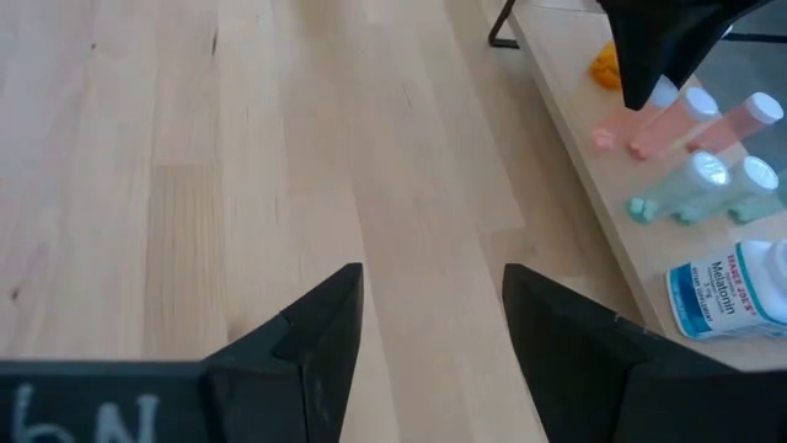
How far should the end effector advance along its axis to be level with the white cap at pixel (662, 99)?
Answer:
181 millimetres.
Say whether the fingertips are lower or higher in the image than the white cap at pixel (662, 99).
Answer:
Lower.
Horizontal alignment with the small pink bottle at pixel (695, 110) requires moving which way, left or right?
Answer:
Right.
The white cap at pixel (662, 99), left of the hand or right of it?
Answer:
Right.
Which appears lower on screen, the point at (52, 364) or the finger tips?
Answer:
The point at (52, 364).
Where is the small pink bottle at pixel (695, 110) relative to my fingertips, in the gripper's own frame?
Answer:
Right: 209 millimetres, up: 30 millimetres, forward: 203 millimetres.
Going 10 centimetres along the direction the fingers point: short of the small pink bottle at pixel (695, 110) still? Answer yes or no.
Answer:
Yes.
